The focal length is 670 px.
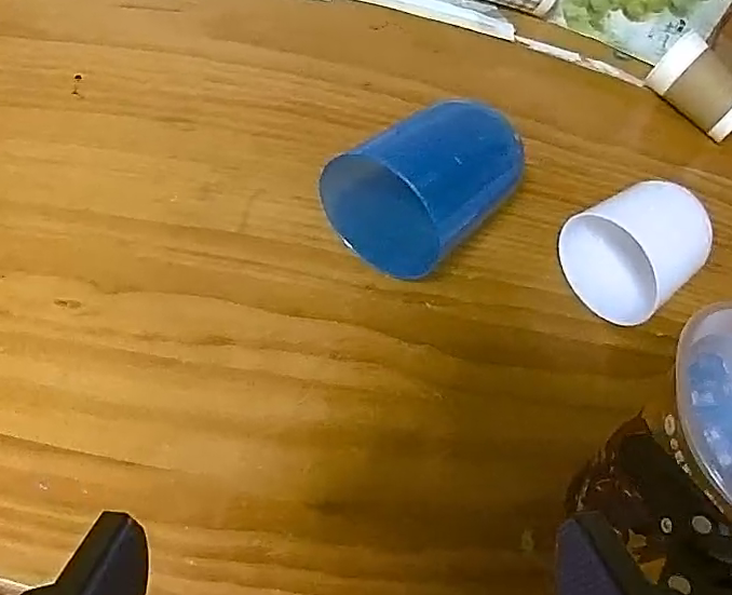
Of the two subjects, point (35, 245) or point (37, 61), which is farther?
point (37, 61)

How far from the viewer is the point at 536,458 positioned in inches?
11.58

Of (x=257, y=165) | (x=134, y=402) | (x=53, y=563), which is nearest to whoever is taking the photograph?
(x=53, y=563)

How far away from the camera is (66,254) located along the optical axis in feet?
0.975

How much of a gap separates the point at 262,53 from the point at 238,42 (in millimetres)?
20

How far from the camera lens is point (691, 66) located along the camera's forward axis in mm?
475

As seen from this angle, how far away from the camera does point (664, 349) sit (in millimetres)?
354

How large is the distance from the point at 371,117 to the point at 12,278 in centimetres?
23.4

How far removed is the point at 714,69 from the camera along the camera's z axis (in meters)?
0.473

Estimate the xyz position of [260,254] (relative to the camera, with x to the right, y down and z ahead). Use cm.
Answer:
(-5.2, -2.1, 32.3)

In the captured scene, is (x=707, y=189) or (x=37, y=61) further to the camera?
(x=707, y=189)

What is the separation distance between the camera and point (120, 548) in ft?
0.323

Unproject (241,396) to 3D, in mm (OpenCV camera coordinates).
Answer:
(-53, 42, 277)

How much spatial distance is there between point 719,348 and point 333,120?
0.262 m

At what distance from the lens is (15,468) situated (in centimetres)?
23.4

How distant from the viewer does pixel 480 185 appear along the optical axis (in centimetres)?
32.2

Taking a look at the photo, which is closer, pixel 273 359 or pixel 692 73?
pixel 273 359

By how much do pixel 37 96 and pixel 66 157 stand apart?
62 millimetres

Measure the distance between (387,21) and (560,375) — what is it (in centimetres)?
30.7

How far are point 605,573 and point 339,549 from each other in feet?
0.575

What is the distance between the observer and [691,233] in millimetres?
343

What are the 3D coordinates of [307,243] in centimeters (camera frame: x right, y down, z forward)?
(-3.0, -2.7, 33.5)

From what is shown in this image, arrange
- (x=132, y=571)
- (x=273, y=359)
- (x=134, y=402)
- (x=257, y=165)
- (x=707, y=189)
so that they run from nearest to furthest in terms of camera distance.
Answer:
(x=132, y=571) < (x=134, y=402) < (x=273, y=359) < (x=257, y=165) < (x=707, y=189)
